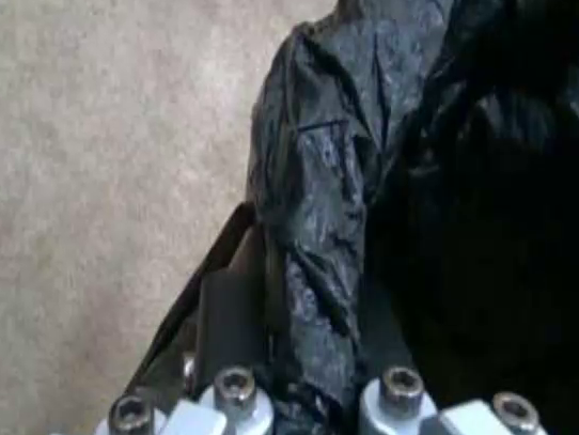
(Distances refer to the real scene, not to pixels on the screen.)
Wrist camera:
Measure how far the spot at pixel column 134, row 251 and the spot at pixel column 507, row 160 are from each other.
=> Approximately 13.1 in.
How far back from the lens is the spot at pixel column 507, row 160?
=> I'd estimate 7.6 in.
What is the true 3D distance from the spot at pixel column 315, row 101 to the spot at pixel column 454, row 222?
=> That's roughly 4.2 in.
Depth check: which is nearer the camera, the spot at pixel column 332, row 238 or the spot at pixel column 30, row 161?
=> The spot at pixel column 332, row 238 is nearer the lens.
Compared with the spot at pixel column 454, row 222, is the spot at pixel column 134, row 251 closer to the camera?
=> No.
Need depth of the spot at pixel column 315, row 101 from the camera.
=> About 4.6 in.
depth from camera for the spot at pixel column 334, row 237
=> Roughly 4.2 in from the viewpoint.
